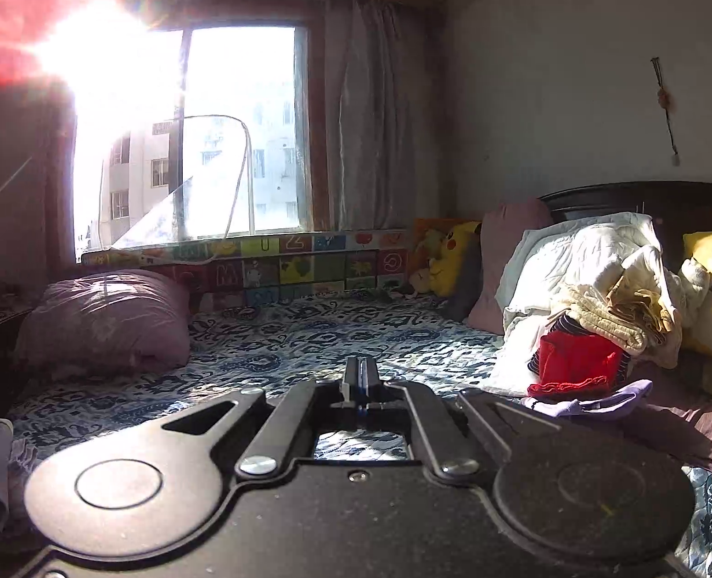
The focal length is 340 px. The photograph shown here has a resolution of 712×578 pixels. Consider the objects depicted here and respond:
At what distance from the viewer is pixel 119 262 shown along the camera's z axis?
4.404 ft

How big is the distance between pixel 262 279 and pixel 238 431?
162.5cm

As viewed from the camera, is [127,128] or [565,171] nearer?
[565,171]

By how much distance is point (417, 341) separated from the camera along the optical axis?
49.22 inches

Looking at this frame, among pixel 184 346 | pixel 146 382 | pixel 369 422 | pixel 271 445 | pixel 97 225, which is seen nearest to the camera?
pixel 271 445

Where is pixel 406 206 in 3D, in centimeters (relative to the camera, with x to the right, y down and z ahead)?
(27.0, -44.3, 178.7)

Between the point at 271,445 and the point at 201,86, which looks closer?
the point at 271,445

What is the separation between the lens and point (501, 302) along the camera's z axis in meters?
1.180

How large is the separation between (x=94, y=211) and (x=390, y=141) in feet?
5.139

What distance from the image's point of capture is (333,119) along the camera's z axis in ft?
5.290

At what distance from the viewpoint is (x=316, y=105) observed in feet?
5.210

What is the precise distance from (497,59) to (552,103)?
17.24 inches

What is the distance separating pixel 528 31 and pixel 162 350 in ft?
6.587

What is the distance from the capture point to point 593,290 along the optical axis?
59.3 centimetres

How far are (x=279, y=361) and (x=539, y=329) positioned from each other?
0.808 m

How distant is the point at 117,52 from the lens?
1.197 m

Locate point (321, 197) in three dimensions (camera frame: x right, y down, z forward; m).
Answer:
(-0.177, -0.465, 1.688)

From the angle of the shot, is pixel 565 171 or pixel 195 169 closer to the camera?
pixel 565 171

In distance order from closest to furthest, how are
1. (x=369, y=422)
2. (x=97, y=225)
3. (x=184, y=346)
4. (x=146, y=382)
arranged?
(x=369, y=422) < (x=146, y=382) < (x=184, y=346) < (x=97, y=225)

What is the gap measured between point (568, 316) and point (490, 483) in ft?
2.345

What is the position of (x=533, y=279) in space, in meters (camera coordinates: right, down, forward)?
(0.502, -0.026, 0.881)

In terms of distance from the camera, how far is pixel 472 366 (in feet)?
3.221

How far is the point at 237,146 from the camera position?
1.508 m
